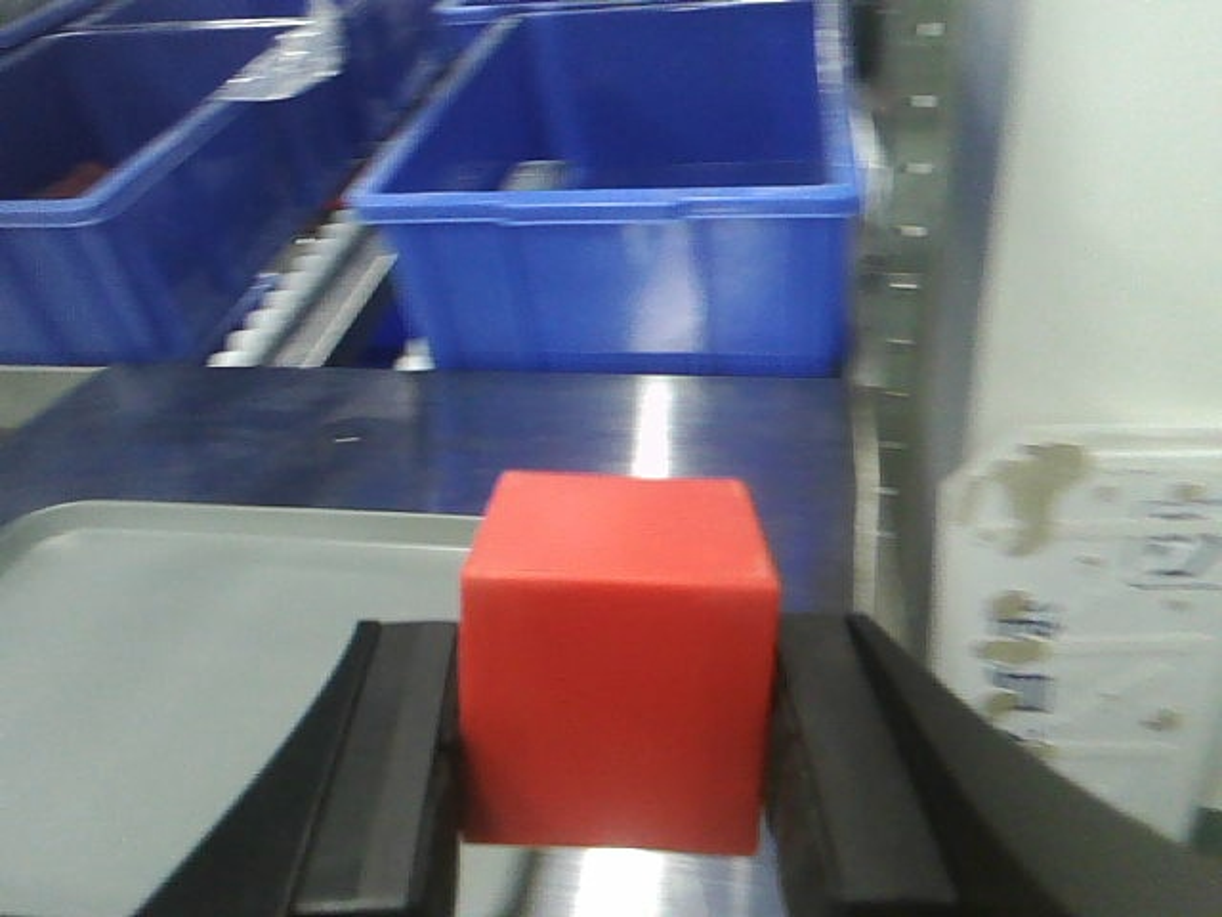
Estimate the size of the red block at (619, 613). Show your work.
Actual span: about 4.3 cm
Endpoints: (609, 844), (625, 478)
Span in the image = sqrt((625 - 609)^2 + (844 - 478)^2) = 366 px
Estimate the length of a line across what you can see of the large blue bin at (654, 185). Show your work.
Actual span: about 33.8 cm
Endpoints: (360, 181), (858, 189)
Span in the image = sqrt((858 - 360)^2 + (189 - 181)^2) = 498 px
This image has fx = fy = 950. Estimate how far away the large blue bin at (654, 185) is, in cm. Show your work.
Distance from the camera = focal length * actual span / span in the image = 950 * 33.8 / 498 = 64.5 cm
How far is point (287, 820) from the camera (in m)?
0.08
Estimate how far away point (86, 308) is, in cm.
75.8
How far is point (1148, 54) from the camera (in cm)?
70.8
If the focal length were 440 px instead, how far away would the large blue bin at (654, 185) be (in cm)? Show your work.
Distance from the camera = focal length * actual span / span in the image = 440 * 33.8 / 498 = 29.9 cm
